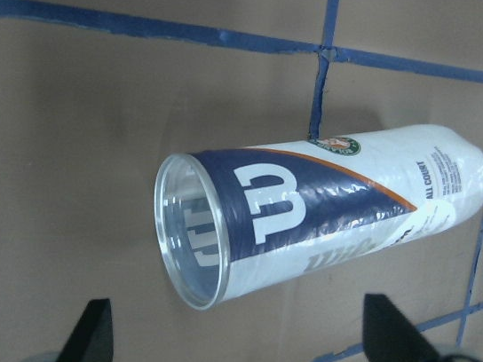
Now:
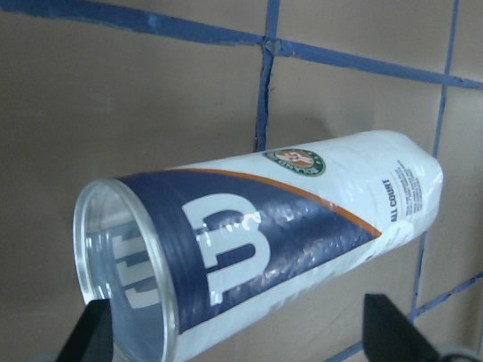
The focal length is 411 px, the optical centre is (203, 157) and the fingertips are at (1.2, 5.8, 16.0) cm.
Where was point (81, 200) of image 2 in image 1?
[161, 169]
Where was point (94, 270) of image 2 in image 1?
[169, 226]
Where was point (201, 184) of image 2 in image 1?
[250, 156]
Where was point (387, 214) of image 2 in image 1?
[422, 191]
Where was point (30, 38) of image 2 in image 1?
[130, 53]
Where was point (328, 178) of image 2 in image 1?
[362, 158]
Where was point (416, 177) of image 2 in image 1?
[454, 161]
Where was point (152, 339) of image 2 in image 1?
[211, 282]
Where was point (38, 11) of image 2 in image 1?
[136, 33]
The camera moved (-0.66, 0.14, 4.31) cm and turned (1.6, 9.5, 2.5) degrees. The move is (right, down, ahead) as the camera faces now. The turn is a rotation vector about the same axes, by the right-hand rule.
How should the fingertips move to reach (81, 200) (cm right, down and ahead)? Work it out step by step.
Match in image 1: (161, 169)
Lens distortion: too large to triangulate
Depth by eye ≈ 17.0 cm
Right of the camera = (x − centre x) × depth / focal length = (81 − 203) × 17.0 / 411 = -5.0 cm
Down from the camera = (y − centre y) × depth / focal length = (200 − 157) × 17.0 / 411 = 1.8 cm
From the fingertips = (right, down, depth) − fingertips = (-5.0, 1.8, 17.0) − (1.2, 5.8, 16.0) = (-6.2, -4.0, 1.0) cm
Would the fingertips close on that exact spot? no
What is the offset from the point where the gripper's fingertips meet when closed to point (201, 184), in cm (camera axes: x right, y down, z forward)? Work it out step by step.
Match in image 1: (250, 156)
Lens distortion: too large to triangulate
Depth by eye ≈ 15.1 cm
Right of the camera = (x − centre x) × depth / focal length = (201 − 203) × 15.1 / 411 = -0.1 cm
Down from the camera = (y − centre y) × depth / focal length = (184 − 157) × 15.1 / 411 = 1.0 cm
From the fingertips = (right, down, depth) − fingertips = (-0.1, 1.0, 15.1) − (1.2, 5.8, 16.0) = (-1.3, -4.8, -0.9) cm
Would the fingertips close on that exact spot? no
